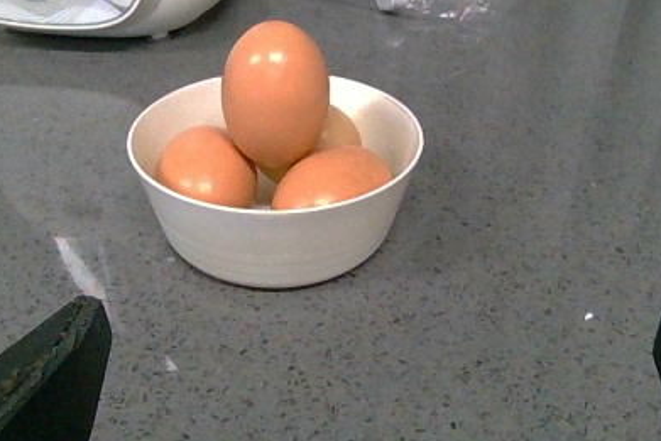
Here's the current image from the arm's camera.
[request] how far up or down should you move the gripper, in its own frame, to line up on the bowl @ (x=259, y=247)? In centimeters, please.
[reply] Move the gripper 7.5 cm down.
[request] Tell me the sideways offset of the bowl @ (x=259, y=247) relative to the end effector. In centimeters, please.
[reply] Roughly 2.8 cm left for the bowl @ (x=259, y=247).
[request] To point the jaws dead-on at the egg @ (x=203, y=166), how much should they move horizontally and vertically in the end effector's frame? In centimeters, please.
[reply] Move 5.2 cm left and 6.3 cm down.
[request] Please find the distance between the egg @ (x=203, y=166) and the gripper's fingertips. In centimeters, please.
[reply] Estimated at 17.4 cm.
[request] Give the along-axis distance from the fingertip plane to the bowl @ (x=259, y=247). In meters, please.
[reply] About 0.117 m.
